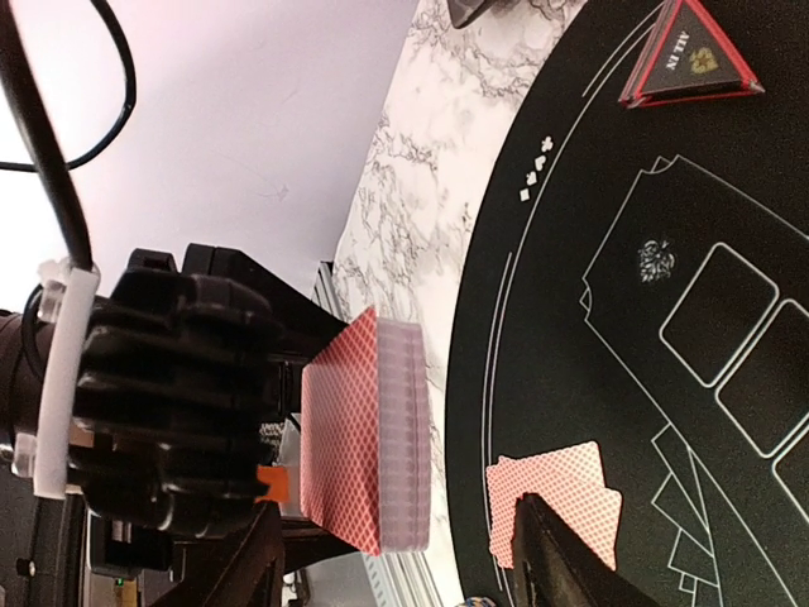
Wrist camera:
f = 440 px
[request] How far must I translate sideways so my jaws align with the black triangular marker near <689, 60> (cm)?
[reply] It comes to 12 cm to the right.
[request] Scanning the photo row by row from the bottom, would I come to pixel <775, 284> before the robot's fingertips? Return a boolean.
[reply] False.
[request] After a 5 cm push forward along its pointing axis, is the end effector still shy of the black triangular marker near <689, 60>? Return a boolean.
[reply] true
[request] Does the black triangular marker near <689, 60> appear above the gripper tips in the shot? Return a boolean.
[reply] True.
